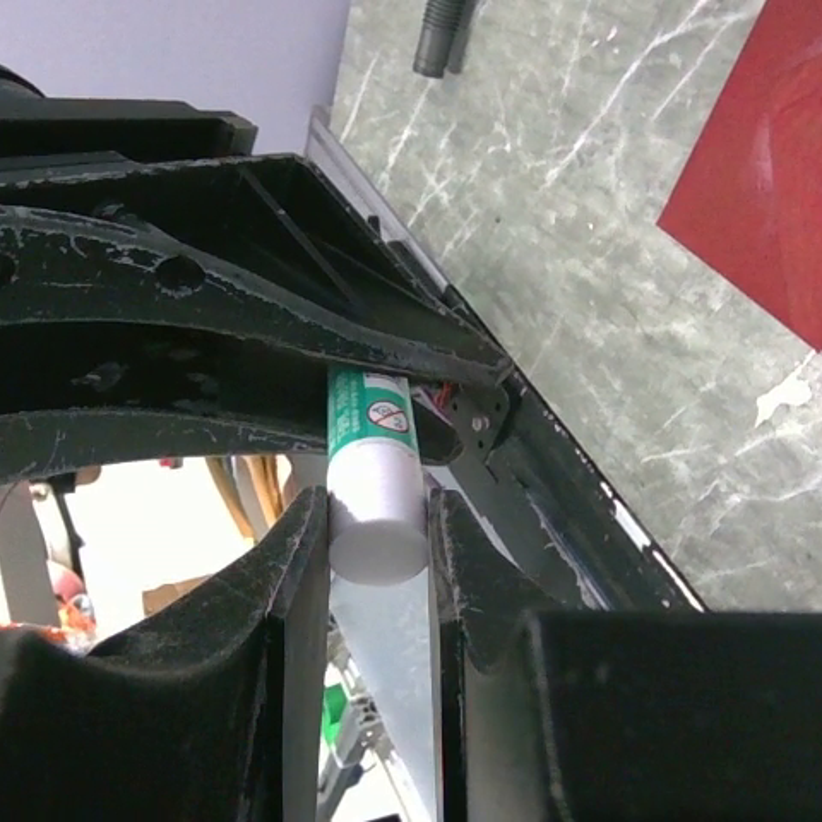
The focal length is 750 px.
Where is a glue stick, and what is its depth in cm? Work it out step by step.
Position in the image: (375, 475)
Opposite edges: (327, 478), (421, 474)
Apparent span = sqrt((421 - 327)**2 + (478 - 474)**2) = 94 px
Real span ~ 1.8 cm
Depth = focal length * real span / apparent span = 750 * 1.8 / 94 = 14.4 cm
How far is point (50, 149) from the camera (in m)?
0.146
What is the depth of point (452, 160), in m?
0.544
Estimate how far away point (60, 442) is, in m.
0.154
